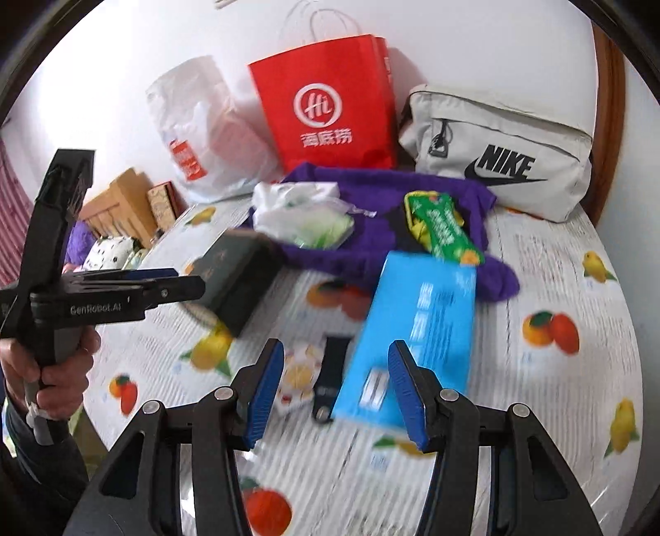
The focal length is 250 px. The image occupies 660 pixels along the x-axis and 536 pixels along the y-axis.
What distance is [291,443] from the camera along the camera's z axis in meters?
0.189

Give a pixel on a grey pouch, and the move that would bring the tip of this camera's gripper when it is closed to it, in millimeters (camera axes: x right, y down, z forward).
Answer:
(503, 157), offset (250, -221, 156)

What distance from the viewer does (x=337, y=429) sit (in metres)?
0.192

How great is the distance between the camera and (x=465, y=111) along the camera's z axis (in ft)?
0.937

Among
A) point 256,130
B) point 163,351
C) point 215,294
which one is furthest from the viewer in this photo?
point 256,130

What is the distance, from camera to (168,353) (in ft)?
0.901

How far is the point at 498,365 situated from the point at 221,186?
55.3 centimetres

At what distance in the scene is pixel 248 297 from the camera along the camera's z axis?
27.9cm

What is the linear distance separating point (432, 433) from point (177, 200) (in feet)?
3.365

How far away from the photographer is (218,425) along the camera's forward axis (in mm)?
61

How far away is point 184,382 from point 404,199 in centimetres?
38.9

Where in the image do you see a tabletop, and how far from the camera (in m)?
(536,264), 0.257 m

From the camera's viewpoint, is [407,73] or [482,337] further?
[407,73]

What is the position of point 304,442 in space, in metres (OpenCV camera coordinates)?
(-0.027, 0.141, 0.188)

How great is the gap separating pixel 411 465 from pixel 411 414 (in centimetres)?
13.2

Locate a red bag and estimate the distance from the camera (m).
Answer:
(330, 103), 0.353 m

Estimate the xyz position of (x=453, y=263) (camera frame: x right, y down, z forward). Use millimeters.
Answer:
(108, -16, 215)

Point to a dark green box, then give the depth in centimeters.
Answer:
(238, 272), 26.2 centimeters

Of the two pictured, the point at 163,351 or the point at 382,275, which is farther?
the point at 163,351

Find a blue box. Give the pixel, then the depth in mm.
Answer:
(412, 334), 177 mm

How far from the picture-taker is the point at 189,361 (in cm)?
26.2

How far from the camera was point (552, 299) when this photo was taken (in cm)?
22.0

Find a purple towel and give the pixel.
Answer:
(371, 251)
